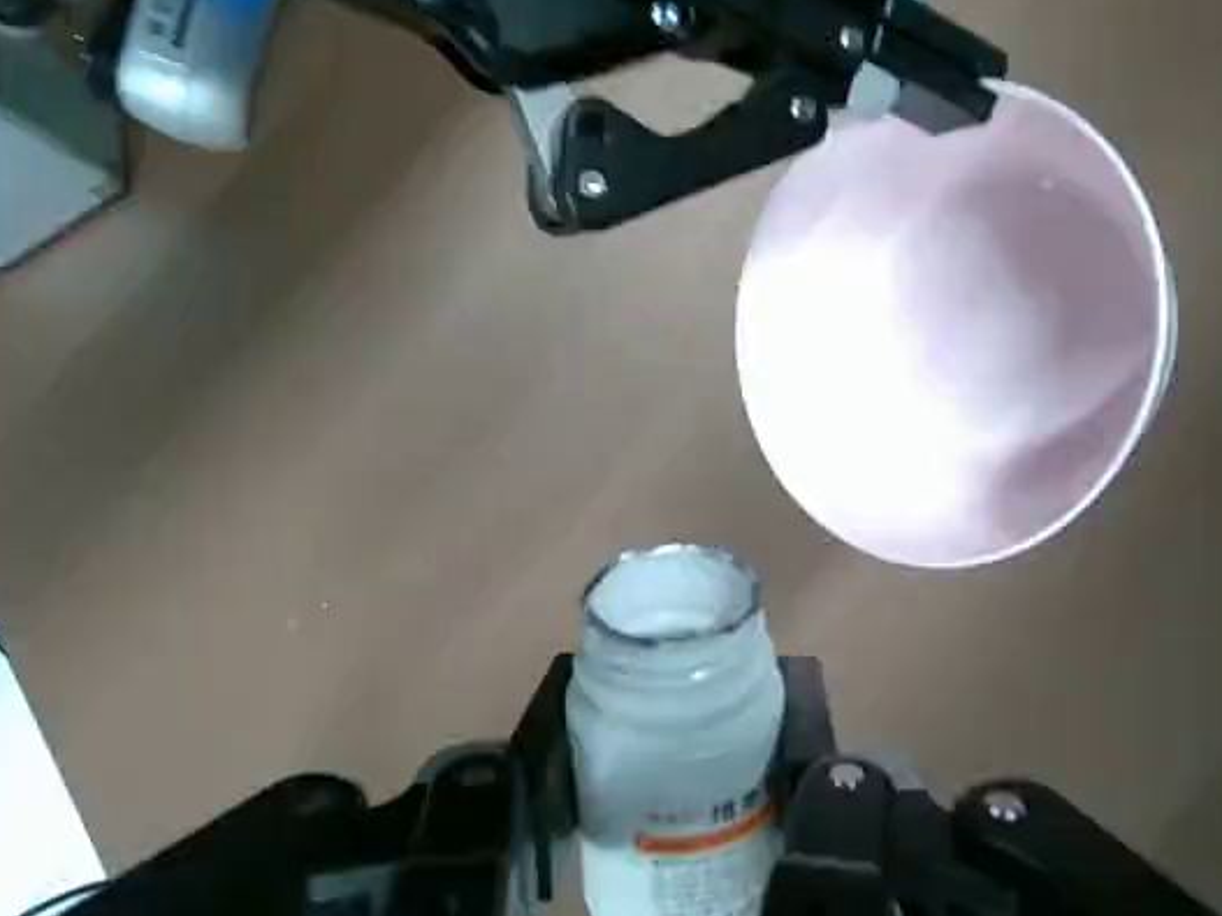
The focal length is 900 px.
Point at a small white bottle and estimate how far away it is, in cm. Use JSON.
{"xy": [678, 687], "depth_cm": 12.2}
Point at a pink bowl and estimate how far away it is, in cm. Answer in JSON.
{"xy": [956, 297], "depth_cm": 27.0}
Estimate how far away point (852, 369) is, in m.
0.280
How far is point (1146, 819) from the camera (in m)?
0.364
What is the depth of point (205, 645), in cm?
55.5
